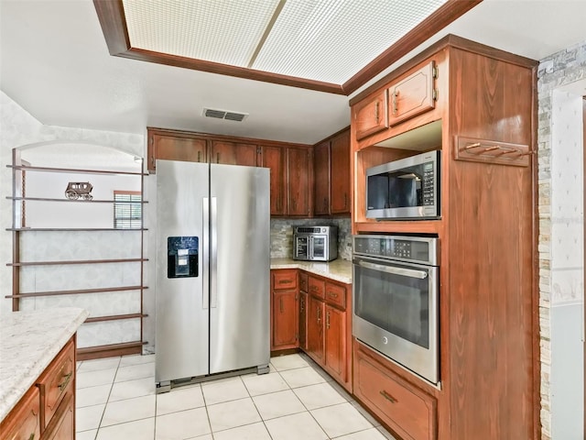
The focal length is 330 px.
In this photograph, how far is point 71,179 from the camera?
3.24 metres

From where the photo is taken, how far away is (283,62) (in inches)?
78.7

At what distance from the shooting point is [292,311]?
10.8 feet

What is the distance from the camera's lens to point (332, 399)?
8.20 ft

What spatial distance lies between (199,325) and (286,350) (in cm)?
107

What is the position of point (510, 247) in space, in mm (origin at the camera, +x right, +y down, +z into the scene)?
(1183, 147, 1787)

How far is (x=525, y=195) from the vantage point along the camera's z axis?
1836 mm

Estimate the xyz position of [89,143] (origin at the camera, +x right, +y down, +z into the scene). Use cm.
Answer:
(-205, -77, 330)

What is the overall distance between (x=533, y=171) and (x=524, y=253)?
0.47 m

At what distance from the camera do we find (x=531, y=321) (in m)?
1.84

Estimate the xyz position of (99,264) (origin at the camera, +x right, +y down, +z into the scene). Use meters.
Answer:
(-1.97, 0.45, 3.35)

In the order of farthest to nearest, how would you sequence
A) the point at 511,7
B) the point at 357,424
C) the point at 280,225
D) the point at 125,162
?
the point at 280,225 > the point at 125,162 > the point at 357,424 > the point at 511,7

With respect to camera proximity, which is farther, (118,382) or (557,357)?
(118,382)

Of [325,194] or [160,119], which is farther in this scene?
[325,194]

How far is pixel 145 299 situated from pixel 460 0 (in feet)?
11.7

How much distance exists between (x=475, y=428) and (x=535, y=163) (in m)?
1.46

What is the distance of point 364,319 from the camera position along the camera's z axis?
2.25 metres

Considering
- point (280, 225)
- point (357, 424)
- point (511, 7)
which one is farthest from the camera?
point (280, 225)

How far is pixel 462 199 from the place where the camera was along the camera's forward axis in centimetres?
166

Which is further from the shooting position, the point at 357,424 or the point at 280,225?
the point at 280,225

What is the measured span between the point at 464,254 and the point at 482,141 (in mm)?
591

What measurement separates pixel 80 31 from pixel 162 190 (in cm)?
120

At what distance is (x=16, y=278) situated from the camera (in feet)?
9.94
